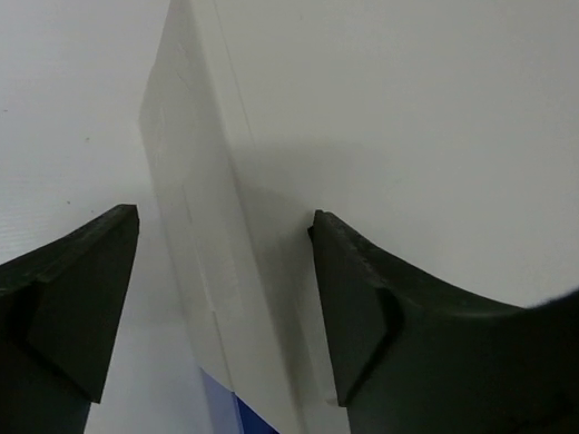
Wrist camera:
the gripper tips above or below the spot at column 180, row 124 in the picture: Below.
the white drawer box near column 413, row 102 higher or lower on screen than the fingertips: Higher.
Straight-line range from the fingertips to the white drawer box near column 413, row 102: 4 inches.
